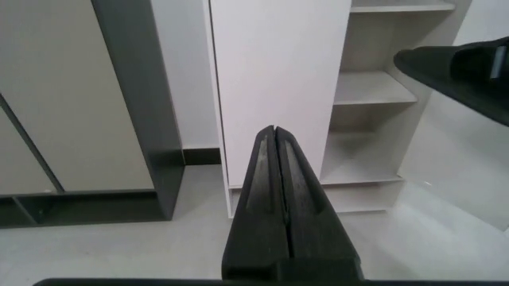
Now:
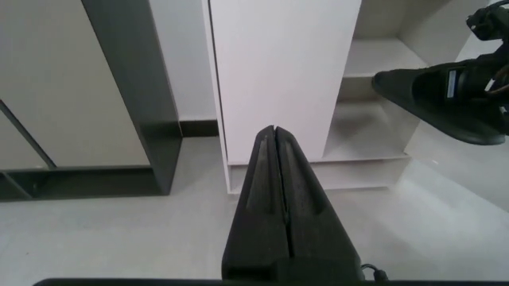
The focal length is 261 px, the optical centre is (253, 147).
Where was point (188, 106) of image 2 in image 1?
[192, 135]
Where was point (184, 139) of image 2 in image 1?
[186, 167]
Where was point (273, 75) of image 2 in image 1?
[270, 102]
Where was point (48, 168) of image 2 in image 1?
[57, 192]
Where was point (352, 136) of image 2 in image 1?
[348, 160]
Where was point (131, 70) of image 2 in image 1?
[141, 99]
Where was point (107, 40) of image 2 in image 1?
[122, 72]
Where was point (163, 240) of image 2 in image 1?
[164, 265]
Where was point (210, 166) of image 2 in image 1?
[211, 192]
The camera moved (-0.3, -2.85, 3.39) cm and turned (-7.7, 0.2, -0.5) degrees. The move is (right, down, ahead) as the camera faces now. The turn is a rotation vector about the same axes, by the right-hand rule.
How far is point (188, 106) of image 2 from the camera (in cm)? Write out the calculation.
In image 1: (192, 135)
Lens distortion: small
With the camera's turn undone = (192, 135) rotated by (7.7, -0.2, 0.5) degrees = (190, 99)
Parallax in y = 99 - 106 = -7 px, too small to triangulate
Depth by eye ≈ 83.7 cm
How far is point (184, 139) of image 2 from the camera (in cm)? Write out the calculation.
In image 1: (186, 167)
Lens distortion: small
With the camera's turn undone = (186, 167) rotated by (7.7, -0.2, 0.5) degrees = (185, 131)
Parallax in y = 131 - 139 = -8 px, too small to triangulate
Depth by eye ≈ 91.0 cm
